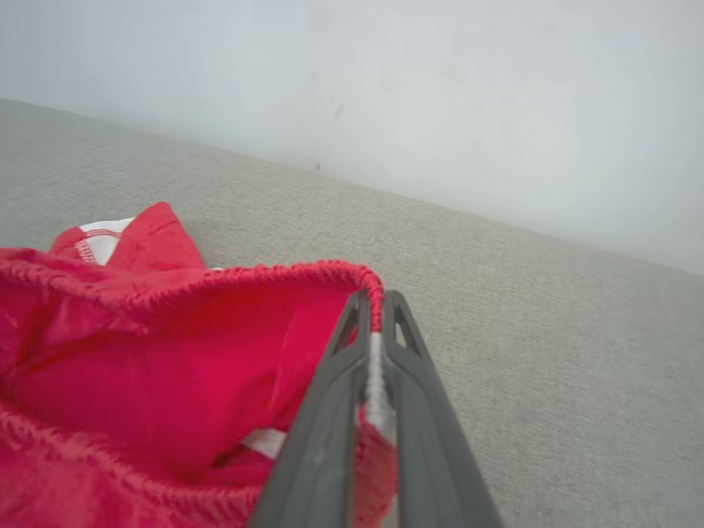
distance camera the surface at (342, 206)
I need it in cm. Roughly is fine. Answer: Approximately 31 cm.
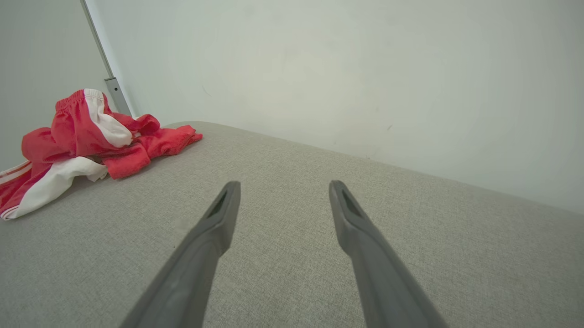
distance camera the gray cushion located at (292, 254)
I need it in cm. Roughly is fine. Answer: Approximately 20 cm.
